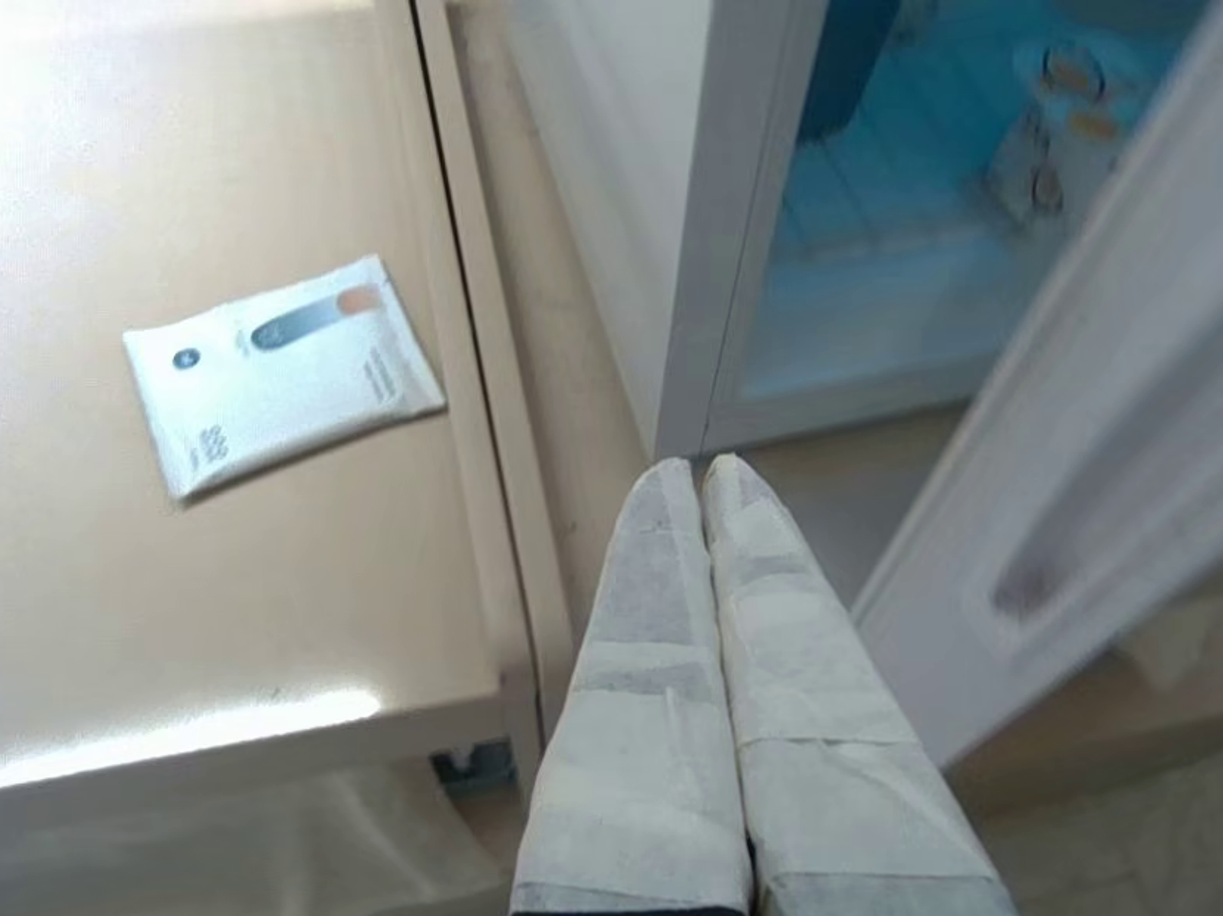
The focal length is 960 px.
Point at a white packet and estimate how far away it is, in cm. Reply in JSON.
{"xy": [292, 370], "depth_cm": 45.2}
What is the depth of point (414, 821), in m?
0.761
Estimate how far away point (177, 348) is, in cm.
46.2
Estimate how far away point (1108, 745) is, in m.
0.910
